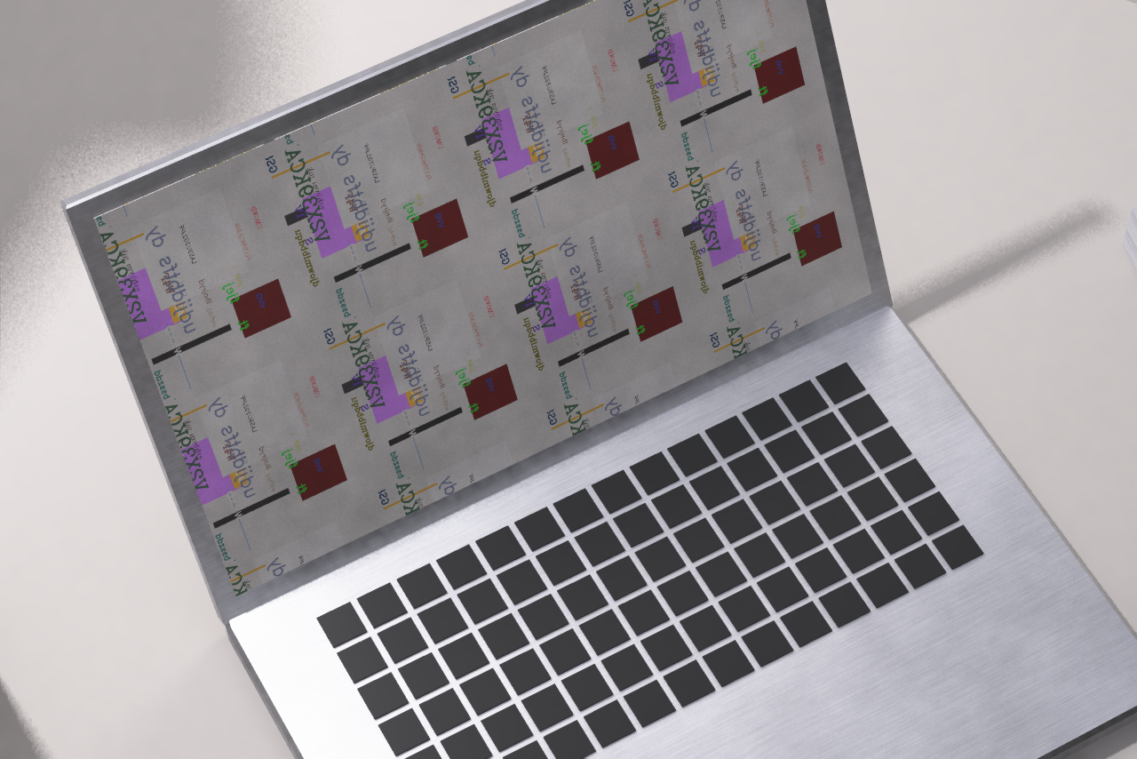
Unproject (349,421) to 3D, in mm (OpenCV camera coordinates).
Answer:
(-91, 18, 1246)

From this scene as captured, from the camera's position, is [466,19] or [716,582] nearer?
[716,582]

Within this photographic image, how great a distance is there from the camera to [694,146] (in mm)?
1267

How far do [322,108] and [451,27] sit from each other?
27.0 cm

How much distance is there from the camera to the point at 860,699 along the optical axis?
1239mm

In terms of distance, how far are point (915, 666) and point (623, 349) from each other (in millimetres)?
185

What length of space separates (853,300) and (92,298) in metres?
0.35

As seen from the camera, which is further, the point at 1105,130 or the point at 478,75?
the point at 1105,130

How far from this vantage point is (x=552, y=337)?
1.27 m

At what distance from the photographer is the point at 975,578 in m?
1.27

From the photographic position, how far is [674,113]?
1256mm

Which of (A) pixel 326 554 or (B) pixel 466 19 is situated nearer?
(A) pixel 326 554

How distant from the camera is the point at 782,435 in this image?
1.31m

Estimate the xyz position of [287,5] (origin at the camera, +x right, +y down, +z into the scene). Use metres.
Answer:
(-0.137, -0.182, 1.453)

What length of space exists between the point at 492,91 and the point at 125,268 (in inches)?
6.54

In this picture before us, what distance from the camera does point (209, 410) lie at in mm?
1216

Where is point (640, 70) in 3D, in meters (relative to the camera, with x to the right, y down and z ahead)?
(0.030, -0.128, 1.241)

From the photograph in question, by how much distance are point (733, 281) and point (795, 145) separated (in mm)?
65

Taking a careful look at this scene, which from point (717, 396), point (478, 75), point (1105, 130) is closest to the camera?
point (478, 75)

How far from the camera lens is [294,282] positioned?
1.21 m

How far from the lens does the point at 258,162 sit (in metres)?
1.18

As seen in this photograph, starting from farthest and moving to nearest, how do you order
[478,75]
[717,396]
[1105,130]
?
[1105,130]
[717,396]
[478,75]

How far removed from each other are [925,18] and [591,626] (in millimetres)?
376
